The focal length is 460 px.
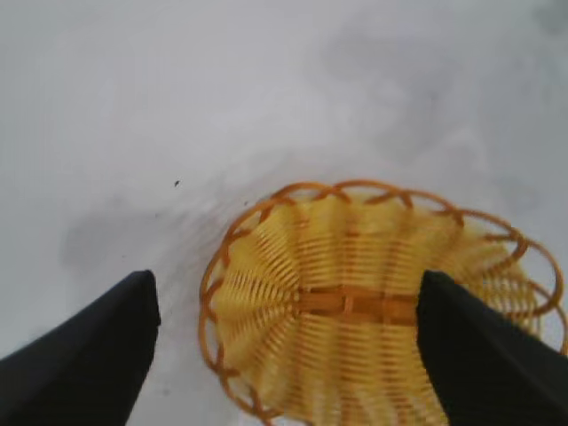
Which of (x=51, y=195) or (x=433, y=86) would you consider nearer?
(x=51, y=195)

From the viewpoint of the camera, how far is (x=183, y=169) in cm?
25.7

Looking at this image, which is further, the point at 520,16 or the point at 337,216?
the point at 520,16

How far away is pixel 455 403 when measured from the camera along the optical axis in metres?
0.093

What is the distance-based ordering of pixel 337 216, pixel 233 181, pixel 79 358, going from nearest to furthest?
pixel 79 358 < pixel 337 216 < pixel 233 181

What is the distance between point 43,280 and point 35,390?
0.636 feet

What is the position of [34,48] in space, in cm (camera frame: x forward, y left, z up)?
(25.3, 14.0, 8.4)

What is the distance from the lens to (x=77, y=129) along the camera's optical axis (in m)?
0.251

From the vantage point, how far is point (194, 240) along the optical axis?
9.93 inches

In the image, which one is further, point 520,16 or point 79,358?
point 520,16

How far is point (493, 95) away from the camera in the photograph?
0.928ft

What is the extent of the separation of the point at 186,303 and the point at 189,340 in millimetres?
20

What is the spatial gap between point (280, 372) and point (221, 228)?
82mm

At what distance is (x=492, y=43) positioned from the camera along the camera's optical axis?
288 millimetres

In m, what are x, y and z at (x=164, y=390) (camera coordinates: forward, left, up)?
(0.241, 0.065, -0.098)

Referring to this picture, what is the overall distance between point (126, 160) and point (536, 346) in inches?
8.72

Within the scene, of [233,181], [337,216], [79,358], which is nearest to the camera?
[79,358]

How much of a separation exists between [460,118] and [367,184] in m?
0.073

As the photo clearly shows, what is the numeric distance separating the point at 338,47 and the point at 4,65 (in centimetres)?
18.7

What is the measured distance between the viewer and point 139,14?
265mm

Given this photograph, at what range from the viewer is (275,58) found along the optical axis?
0.898 ft

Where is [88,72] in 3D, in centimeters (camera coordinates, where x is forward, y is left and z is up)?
(25.6, 11.2, 7.2)

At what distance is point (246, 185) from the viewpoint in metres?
0.261
